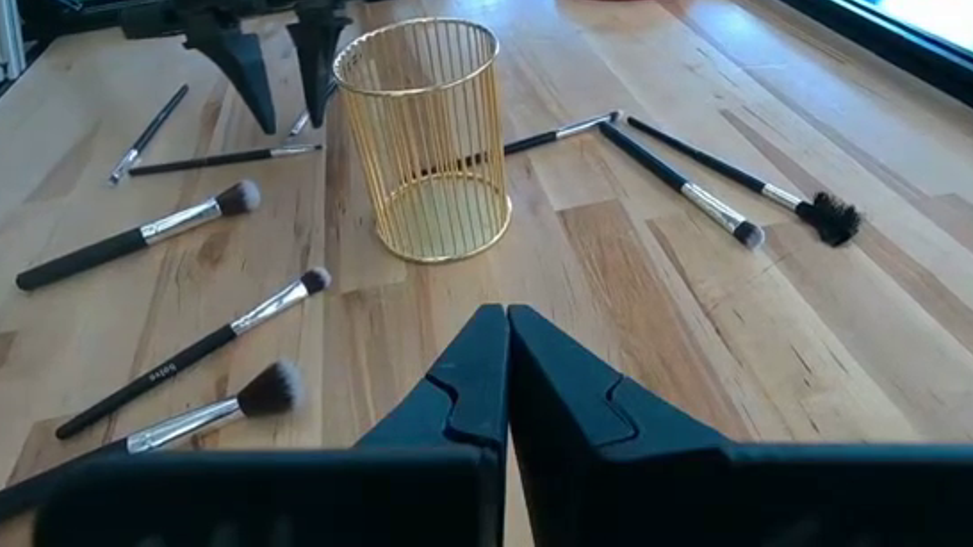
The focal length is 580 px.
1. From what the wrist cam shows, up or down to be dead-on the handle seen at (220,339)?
down
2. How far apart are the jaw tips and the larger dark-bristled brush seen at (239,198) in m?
0.30 metres
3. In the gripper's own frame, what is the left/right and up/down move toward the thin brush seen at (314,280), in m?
left 0.09 metres; down 0.08 metres
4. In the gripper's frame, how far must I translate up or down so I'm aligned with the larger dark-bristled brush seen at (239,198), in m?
down 0.05 metres
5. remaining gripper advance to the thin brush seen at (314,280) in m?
0.18 metres
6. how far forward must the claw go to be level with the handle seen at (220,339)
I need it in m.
0.15 metres
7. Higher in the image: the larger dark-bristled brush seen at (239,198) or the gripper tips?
the larger dark-bristled brush seen at (239,198)
